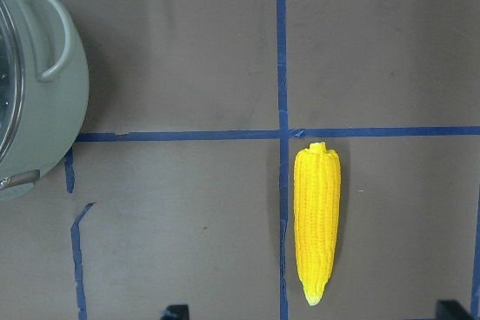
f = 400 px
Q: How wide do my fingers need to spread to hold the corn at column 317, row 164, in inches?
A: 1.9 in
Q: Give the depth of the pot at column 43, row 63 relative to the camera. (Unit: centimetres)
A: 33.3 cm
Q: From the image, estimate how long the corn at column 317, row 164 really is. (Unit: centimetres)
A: 18.9 cm
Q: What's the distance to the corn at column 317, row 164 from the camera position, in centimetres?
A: 42.5 cm
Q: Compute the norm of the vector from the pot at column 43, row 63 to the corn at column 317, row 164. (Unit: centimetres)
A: 26.6 cm
